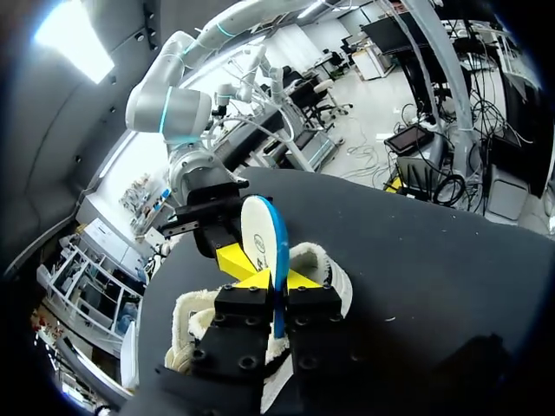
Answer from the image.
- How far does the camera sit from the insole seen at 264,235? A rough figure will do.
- Maybe 11cm.
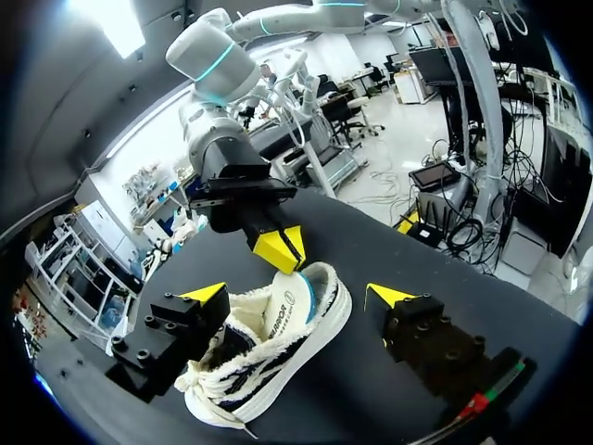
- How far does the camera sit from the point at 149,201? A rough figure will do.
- Maybe 368cm.
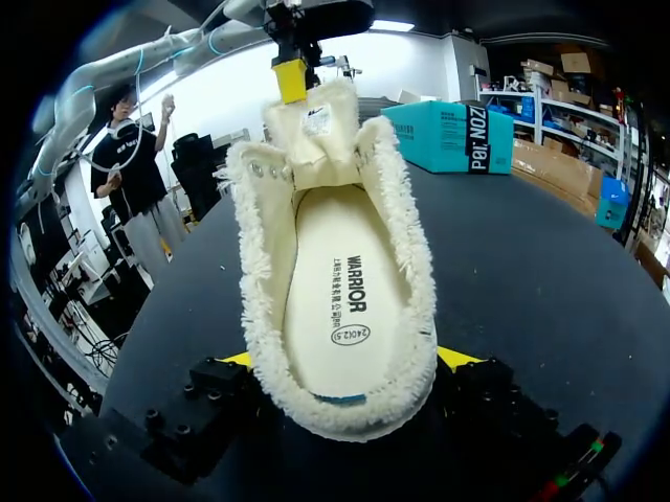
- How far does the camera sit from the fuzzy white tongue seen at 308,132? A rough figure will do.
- Maybe 14cm.
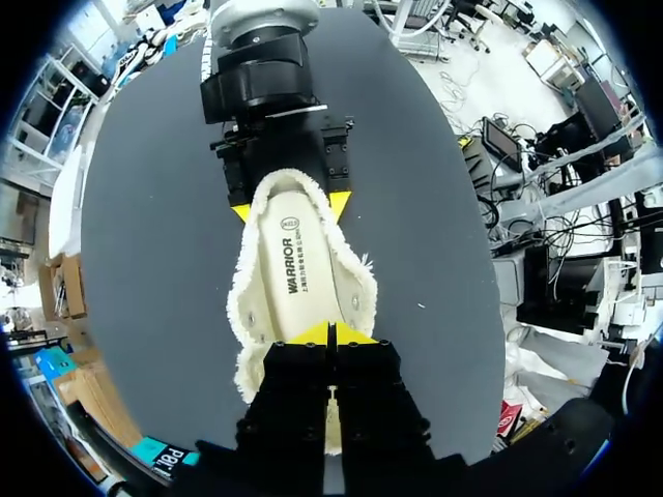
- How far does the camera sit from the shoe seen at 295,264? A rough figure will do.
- Maybe 19cm.
